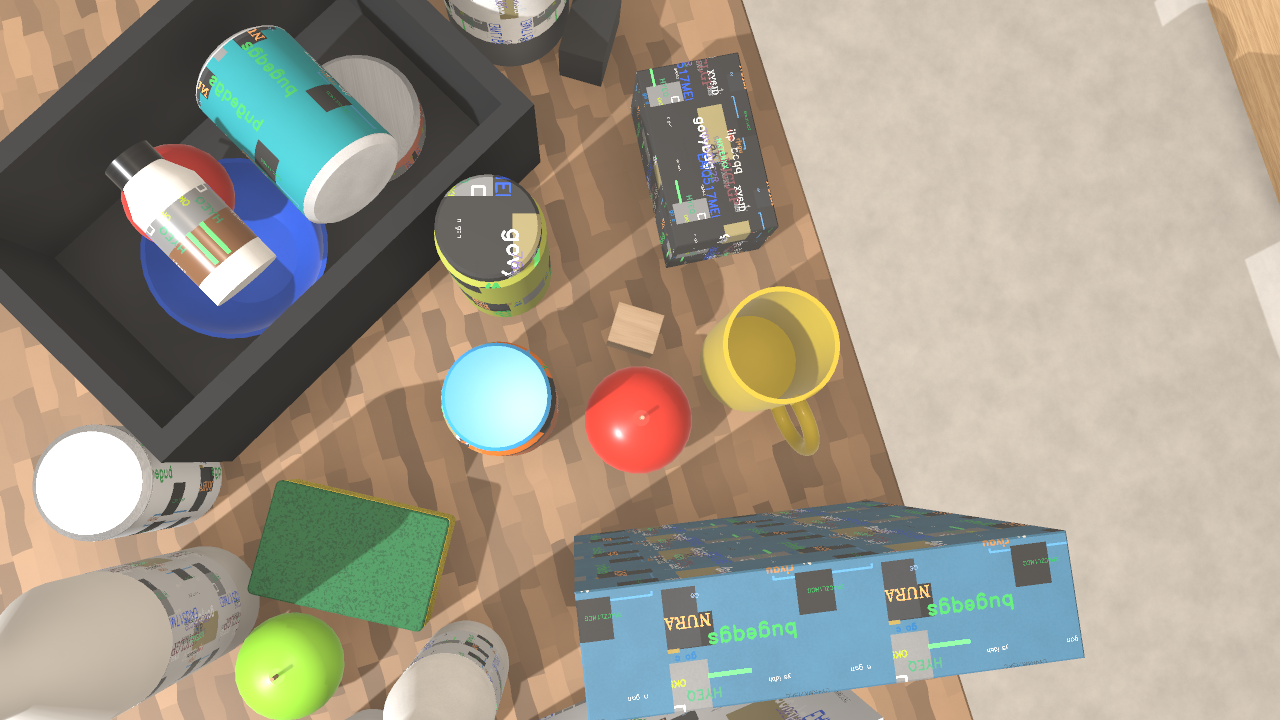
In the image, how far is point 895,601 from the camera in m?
0.42

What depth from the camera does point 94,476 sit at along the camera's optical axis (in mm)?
566

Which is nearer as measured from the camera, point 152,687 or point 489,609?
point 152,687

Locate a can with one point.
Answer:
(117, 486)

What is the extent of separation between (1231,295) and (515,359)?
5.188ft

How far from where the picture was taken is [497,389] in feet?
1.86

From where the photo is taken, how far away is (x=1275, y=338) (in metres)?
1.72

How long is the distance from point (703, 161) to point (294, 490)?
0.34 m

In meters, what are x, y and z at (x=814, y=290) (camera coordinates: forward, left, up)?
(0.729, -0.127, 0.050)

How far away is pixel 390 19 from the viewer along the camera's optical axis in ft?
2.17

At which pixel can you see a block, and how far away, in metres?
(588, 39), 0.688 metres

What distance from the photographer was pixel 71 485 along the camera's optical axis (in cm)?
56.5

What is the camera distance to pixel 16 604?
19.15 inches

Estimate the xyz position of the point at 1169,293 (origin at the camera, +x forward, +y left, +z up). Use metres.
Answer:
(1.711, -0.902, 0.113)

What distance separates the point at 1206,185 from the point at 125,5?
1.69 meters

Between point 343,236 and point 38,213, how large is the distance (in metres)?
0.19

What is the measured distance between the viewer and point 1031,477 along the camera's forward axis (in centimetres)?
166.4

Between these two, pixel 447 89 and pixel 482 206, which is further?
pixel 447 89

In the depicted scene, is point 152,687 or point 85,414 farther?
point 85,414
